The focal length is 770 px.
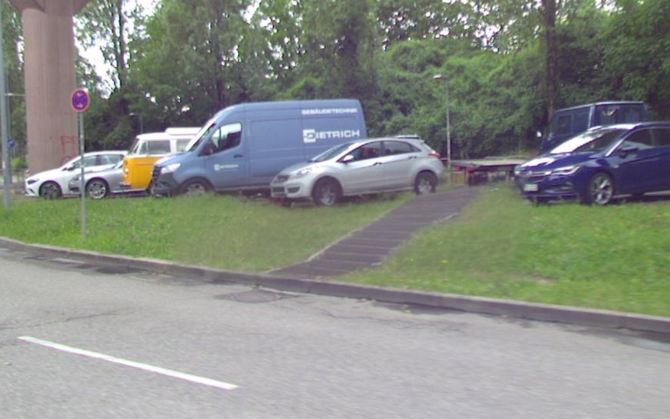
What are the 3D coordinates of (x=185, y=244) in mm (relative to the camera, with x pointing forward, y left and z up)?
(13666, 2653, -600)

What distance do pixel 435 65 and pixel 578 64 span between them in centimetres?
1018

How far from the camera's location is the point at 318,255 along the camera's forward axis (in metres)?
10.9

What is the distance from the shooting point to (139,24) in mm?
56782

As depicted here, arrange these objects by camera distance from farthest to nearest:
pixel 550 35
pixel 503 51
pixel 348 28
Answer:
pixel 503 51, pixel 348 28, pixel 550 35

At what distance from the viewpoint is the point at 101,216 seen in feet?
59.2

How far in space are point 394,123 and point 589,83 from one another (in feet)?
31.4

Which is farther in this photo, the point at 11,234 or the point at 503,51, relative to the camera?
the point at 503,51

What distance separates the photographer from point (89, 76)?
188 ft

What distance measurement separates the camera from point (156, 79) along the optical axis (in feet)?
163

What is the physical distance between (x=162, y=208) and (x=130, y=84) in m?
44.9

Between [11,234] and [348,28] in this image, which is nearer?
[11,234]

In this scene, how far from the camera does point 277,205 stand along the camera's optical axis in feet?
39.7

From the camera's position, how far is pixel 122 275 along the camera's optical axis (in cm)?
1189

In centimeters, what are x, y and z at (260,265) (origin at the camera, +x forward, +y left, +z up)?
(1111, 106, -79)

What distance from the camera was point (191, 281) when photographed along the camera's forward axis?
1105 cm

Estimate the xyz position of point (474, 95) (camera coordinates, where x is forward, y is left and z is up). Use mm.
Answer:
(39996, -7292, 5778)

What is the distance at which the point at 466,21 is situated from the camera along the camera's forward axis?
165 ft

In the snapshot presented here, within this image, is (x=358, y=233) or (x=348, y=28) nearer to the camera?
(x=358, y=233)

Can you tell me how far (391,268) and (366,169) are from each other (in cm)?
814

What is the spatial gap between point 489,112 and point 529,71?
2.89 meters

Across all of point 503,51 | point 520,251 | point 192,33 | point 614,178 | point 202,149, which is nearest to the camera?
point 520,251

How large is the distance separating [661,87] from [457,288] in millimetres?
27080
